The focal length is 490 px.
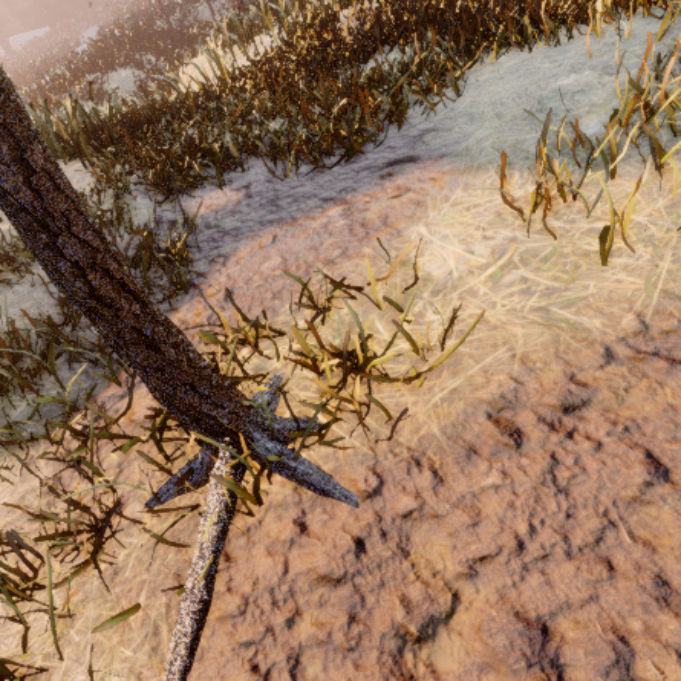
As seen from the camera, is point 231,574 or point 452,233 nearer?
point 231,574

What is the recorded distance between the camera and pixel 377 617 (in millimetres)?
1657

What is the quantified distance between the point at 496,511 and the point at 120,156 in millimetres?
7465

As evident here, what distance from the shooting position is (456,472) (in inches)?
78.7

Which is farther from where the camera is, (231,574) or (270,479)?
(270,479)

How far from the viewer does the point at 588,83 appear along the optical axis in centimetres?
401

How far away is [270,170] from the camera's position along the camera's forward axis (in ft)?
15.3

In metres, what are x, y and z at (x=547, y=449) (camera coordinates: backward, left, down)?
(-1.97, -0.79, 0.43)

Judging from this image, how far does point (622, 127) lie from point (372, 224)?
1.57m

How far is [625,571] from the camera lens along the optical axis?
5.21ft

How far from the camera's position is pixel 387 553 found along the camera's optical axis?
5.97 feet

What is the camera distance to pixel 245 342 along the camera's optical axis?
2903 millimetres

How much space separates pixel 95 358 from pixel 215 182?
2.76m

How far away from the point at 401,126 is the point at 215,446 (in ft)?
11.4

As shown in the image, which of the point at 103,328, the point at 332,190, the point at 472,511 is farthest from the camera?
the point at 332,190

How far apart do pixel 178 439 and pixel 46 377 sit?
62.7 inches

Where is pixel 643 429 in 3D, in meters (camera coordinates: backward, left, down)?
(-1.92, -1.10, 0.34)

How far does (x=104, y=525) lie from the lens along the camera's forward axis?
2.05m

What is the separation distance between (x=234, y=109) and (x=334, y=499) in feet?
20.6

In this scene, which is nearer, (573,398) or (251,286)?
(573,398)

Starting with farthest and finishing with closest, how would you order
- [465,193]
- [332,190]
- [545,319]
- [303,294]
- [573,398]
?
[332,190] > [465,193] > [303,294] > [545,319] > [573,398]

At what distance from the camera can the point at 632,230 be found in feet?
8.92

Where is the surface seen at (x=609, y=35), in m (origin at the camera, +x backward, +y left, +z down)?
(-4.56, -2.14, -2.44)
